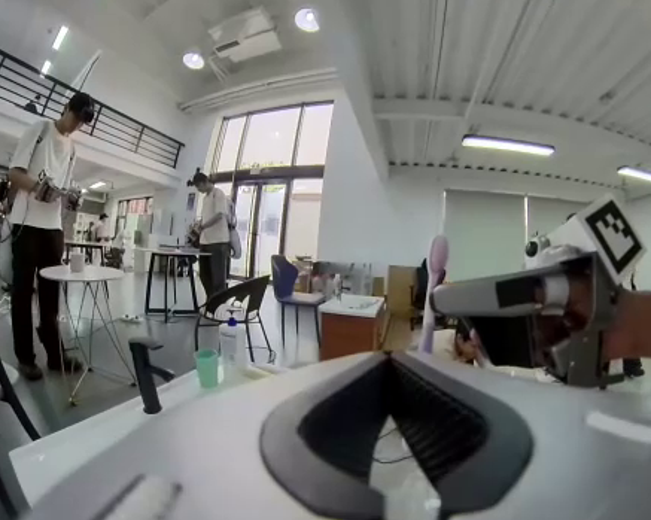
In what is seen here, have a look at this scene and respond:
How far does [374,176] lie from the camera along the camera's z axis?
411.7 centimetres

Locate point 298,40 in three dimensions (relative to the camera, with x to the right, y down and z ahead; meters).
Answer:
(-0.873, -4.687, 3.720)

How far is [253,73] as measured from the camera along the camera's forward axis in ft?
15.28

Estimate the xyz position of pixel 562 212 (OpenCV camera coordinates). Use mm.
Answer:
(4761, -924, 2915)

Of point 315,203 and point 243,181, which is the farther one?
point 243,181

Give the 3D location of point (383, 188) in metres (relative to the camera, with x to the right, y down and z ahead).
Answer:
(1.083, -1.383, 4.067)

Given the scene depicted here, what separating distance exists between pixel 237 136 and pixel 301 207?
3.05 meters

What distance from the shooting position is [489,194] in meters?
3.47

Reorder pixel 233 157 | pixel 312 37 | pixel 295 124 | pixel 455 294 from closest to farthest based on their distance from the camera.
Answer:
pixel 455 294 < pixel 312 37 < pixel 295 124 < pixel 233 157

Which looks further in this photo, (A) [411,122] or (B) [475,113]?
(A) [411,122]

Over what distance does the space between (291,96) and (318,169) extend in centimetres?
221.2

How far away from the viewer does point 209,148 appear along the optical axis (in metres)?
5.60

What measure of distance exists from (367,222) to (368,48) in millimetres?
2992

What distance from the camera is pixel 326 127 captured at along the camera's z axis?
472.1 centimetres

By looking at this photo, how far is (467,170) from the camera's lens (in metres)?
3.52

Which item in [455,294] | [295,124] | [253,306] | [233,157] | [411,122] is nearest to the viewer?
[455,294]

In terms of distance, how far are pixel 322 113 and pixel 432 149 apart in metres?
3.04

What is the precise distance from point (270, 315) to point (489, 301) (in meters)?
3.03

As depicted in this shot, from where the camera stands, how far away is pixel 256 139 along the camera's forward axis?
5.42 meters

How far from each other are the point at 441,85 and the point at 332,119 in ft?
10.50

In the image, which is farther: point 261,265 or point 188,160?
point 188,160

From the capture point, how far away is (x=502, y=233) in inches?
133.71

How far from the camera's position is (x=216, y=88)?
199.69 inches
